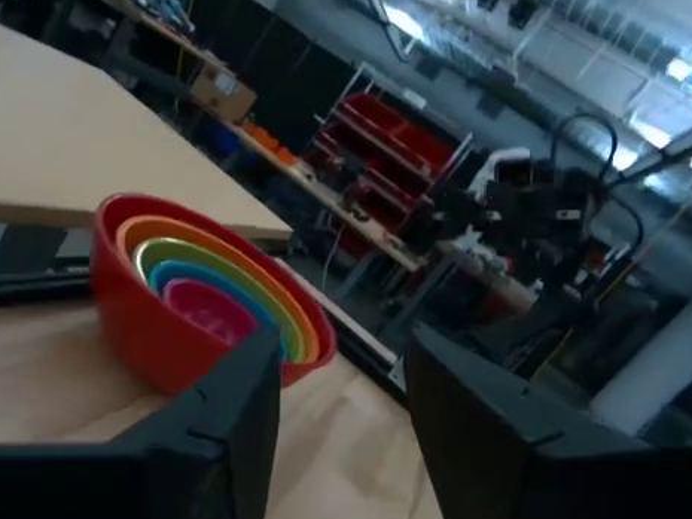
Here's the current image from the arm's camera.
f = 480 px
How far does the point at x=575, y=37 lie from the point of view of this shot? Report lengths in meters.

Estimated at 4.09 m.

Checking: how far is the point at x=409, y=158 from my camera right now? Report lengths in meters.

The depth is 4.35 m.

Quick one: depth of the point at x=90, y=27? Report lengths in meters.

I'd estimate 3.19 m.

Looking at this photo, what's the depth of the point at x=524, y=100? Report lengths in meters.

4.66 m, roughly.

